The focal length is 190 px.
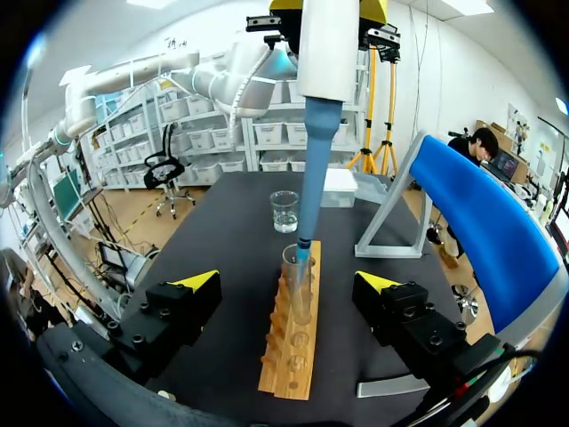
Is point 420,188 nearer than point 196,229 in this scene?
No

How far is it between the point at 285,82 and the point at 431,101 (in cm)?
193.8

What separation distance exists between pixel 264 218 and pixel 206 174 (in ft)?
6.049

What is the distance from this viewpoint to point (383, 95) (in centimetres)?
172.8

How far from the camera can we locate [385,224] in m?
0.450

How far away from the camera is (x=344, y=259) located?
1.218 feet

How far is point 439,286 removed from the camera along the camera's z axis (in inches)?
10.68

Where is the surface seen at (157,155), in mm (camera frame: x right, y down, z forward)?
(-1512, -609, 1735)

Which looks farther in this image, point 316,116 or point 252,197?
point 252,197

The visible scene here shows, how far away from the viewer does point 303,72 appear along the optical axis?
0.201 feet

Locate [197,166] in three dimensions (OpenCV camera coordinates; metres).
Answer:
(-1.088, -0.493, 2.043)

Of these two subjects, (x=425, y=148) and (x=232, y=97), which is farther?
(x=232, y=97)

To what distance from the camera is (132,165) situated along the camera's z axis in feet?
7.848

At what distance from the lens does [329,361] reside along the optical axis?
7.99 inches

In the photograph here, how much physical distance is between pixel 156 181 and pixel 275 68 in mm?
1760

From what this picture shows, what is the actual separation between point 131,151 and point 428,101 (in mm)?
4250

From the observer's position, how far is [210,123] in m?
2.030

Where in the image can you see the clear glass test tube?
[299,277]
